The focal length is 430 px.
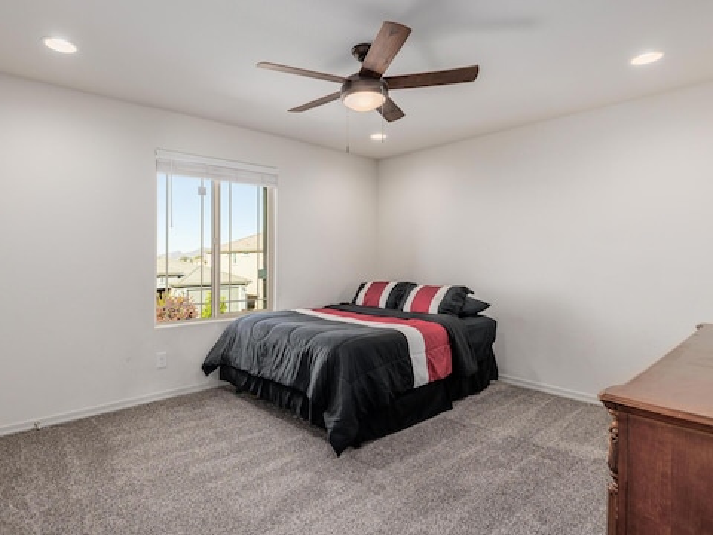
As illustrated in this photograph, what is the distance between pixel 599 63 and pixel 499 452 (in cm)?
252

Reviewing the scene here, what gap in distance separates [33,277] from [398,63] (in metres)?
2.86

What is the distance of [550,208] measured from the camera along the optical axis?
12.9 feet

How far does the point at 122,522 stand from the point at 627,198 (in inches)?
156

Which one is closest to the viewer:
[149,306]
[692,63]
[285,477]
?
[285,477]

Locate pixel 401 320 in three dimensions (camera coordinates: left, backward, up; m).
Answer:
(-0.37, -3.64, -0.44)

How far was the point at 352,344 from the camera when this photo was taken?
280cm

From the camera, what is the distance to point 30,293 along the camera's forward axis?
285cm

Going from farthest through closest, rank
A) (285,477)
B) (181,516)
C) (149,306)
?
(149,306) → (285,477) → (181,516)

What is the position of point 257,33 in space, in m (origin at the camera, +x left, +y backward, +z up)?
(0.55, -2.33, 1.29)

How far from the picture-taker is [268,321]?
11.4ft

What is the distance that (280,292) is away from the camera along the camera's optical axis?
430 centimetres

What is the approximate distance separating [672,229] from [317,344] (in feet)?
9.03

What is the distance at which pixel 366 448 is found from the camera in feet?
8.92

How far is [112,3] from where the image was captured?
202 cm

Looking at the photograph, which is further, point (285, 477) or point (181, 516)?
point (285, 477)

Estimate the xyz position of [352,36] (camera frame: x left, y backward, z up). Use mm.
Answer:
(27, -2377, 1284)

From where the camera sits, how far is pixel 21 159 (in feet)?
9.18

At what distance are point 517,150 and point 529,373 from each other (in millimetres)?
2078

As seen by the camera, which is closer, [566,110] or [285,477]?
[285,477]

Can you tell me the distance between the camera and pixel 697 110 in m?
3.19

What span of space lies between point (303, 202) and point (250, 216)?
61cm

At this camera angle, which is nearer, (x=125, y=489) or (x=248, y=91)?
(x=125, y=489)
